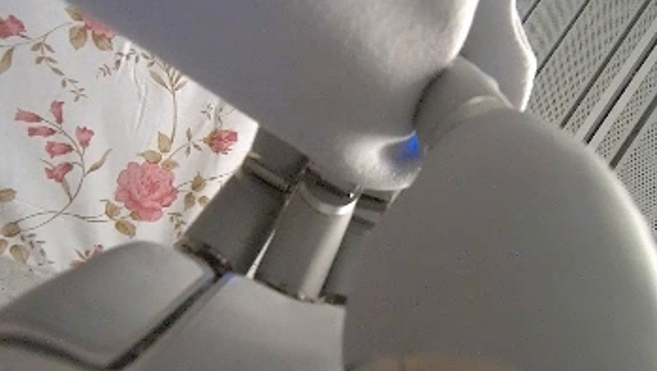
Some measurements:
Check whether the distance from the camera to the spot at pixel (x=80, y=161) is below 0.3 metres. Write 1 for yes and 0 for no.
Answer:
0
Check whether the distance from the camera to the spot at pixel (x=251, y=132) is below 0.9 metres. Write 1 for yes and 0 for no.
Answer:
1
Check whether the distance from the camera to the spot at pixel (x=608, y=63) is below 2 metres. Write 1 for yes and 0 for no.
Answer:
1
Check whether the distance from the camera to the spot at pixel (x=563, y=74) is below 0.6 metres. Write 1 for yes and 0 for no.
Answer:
0
